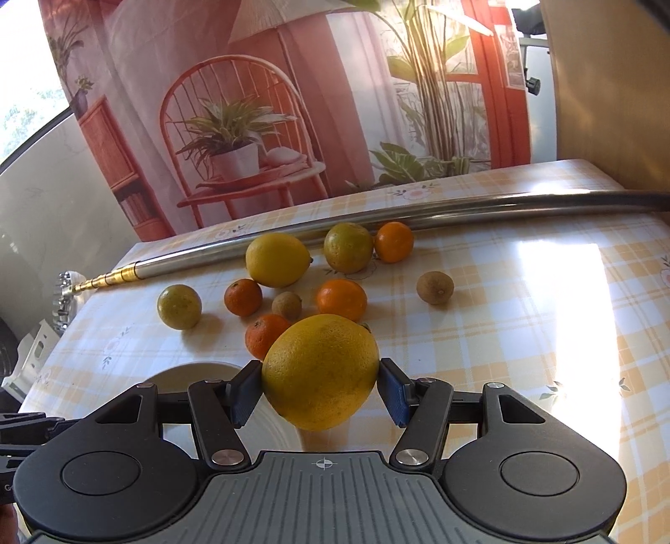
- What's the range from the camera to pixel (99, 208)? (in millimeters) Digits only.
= 1082
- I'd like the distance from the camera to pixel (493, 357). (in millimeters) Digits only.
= 190
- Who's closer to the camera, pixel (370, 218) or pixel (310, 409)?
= pixel (310, 409)
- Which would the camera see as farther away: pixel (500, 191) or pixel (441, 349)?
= pixel (500, 191)
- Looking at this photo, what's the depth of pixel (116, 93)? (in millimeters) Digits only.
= 630
